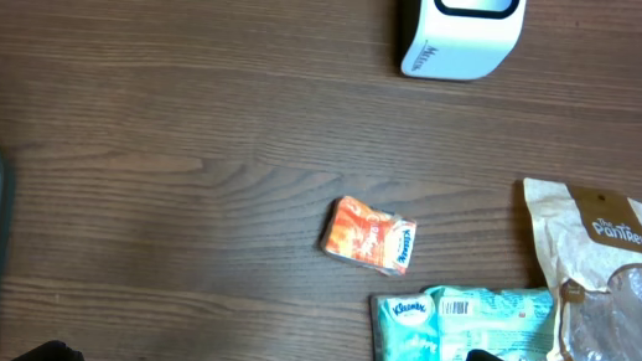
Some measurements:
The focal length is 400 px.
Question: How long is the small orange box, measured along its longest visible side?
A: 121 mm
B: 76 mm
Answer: B

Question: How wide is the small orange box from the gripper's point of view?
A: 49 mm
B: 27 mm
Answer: A

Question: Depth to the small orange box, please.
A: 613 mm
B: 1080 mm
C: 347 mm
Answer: C

